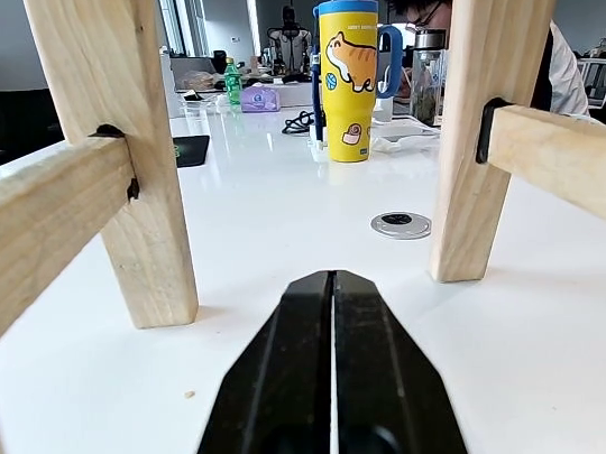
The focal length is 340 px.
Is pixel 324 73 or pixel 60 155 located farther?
pixel 324 73

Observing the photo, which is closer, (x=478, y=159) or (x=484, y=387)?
(x=484, y=387)

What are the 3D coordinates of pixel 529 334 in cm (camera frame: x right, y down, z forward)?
(12.6, 6.0, 17.6)

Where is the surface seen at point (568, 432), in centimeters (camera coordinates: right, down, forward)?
(10.7, 8.3, 12.3)

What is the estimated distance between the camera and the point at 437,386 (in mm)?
56

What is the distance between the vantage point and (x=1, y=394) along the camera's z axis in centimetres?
17.4

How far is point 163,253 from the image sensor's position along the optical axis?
190mm

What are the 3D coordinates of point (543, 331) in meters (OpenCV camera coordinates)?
(0.135, 0.058, 0.177)

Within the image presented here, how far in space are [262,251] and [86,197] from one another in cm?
17.7

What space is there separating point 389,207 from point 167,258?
0.242 metres

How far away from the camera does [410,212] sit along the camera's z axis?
13.66 inches

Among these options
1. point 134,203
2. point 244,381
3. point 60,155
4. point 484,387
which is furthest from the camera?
point 134,203

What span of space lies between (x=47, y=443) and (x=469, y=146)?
0.795 ft

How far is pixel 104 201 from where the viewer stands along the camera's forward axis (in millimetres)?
136

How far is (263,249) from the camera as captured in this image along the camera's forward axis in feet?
0.975

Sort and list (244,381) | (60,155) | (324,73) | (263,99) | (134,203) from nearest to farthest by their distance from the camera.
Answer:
(244,381) < (60,155) < (134,203) < (324,73) < (263,99)

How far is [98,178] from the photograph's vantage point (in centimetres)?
13.2

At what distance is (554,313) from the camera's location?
19.0 cm

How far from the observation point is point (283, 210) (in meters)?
0.380

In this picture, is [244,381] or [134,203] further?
[134,203]

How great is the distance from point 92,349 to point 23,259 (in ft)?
0.443

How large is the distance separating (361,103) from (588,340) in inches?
16.95

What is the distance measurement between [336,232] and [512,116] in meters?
0.189
